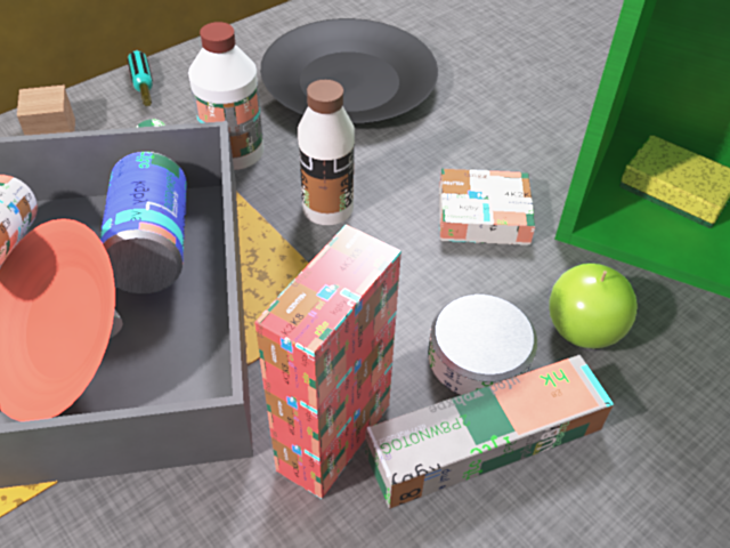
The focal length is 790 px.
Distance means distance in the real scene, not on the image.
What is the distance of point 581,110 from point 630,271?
0.236m

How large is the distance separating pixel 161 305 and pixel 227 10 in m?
0.676

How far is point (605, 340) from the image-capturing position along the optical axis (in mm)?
622

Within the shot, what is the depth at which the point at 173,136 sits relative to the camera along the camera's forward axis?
28.29 inches

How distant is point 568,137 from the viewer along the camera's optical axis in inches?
32.86

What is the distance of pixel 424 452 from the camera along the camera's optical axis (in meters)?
0.548

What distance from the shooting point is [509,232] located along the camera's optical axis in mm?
719

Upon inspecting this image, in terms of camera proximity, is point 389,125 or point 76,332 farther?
point 389,125

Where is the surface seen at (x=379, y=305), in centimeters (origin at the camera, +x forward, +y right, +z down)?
(48.8, 0.9, 1.9)

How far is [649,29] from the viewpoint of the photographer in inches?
28.46

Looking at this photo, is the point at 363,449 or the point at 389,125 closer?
the point at 363,449

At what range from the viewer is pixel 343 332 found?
454mm

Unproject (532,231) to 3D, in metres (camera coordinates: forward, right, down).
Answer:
(0.716, 0.153, -0.039)

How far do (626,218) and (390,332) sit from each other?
32.0 centimetres

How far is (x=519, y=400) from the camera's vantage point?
576 mm

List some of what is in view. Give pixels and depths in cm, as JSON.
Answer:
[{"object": "screwdriver", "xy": [140, 75], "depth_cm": 85.5}, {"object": "bottle", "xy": [326, 155], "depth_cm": 67.9}]

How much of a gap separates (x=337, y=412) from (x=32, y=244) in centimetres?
29.5
